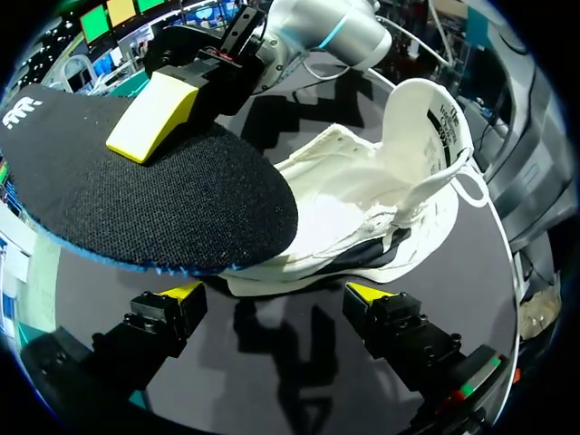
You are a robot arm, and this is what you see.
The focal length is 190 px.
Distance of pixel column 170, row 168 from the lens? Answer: It's roughly 6.1cm from the lens.
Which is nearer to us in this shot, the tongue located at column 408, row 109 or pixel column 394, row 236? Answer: The nearer one is the tongue located at column 408, row 109.
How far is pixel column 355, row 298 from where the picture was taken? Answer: 9.2cm.
